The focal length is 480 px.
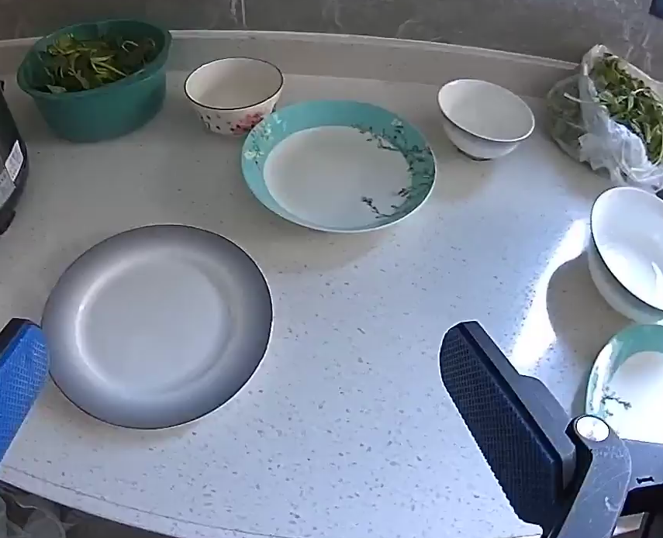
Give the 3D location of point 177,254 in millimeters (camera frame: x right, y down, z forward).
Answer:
(-144, -12, 431)

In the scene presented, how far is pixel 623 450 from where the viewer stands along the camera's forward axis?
0.217 ft

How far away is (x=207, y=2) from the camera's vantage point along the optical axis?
1.804 ft

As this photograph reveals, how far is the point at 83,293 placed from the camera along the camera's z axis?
39.9cm

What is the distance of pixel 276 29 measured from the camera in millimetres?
576

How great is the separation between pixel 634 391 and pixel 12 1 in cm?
95.4

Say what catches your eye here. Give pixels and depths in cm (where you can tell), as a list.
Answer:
- small white bowl (484,118): 55.9 cm
- speckled counter (335,437): 34.0 cm
- grey-rimmed plate (157,324): 38.8 cm
- large white bowl (647,251): 45.2 cm
- flower-patterned bowl (232,95)

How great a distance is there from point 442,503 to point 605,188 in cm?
40.9

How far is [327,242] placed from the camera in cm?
44.9

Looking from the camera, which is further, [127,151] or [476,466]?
[127,151]

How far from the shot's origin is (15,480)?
0.292 meters

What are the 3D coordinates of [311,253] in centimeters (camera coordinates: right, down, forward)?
(-1.9, -1.5, 44.2)

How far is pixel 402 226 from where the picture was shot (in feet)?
1.522

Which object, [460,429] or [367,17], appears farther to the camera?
[367,17]

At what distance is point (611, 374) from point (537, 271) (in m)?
0.125

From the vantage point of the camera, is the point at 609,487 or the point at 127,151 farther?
the point at 127,151

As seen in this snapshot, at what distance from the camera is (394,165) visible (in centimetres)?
51.6

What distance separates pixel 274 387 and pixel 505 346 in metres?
0.196
